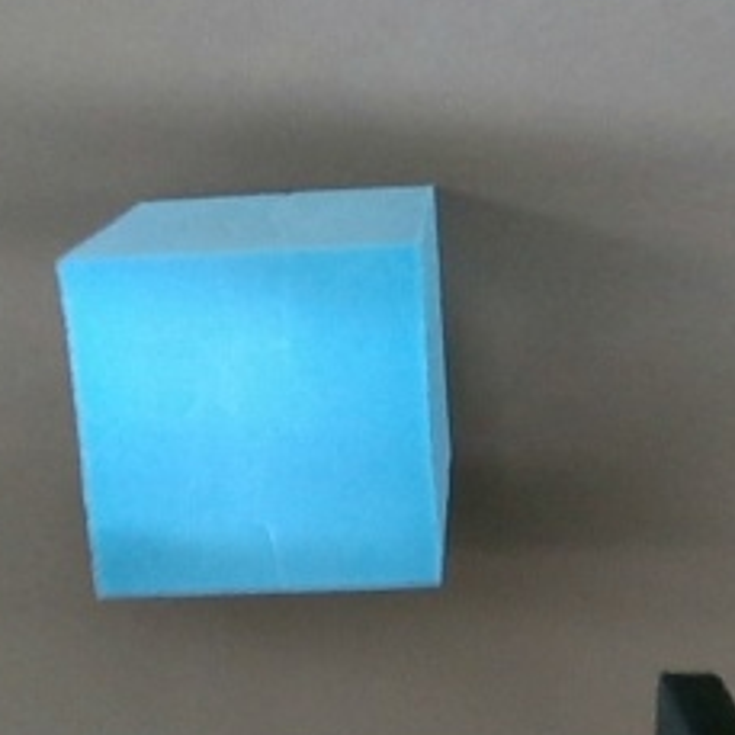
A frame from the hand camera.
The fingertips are 0.108 m off the tabletop.
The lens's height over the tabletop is 0.254 m.
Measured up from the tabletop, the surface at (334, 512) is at 0.064 m.
